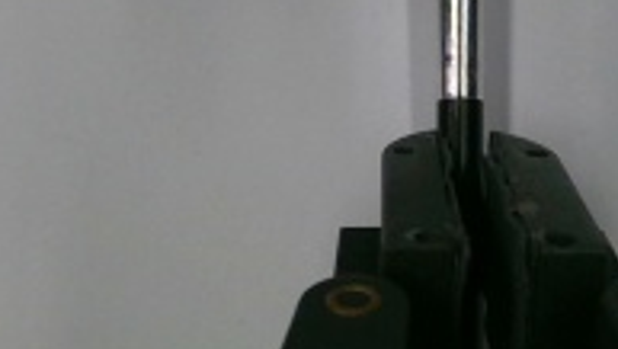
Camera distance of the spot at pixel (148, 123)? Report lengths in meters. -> It's roughly 0.135 m from the lens.
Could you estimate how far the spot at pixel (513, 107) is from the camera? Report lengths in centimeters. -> Approximately 11.9 cm.
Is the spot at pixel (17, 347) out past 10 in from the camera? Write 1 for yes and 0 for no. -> 0
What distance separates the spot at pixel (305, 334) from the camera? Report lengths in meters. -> The depth is 0.066 m.
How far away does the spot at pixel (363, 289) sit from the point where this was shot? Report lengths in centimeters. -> The camera is 7.2 cm from the spot at pixel (363, 289).
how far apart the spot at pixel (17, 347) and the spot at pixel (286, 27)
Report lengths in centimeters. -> It's about 7.6 cm.
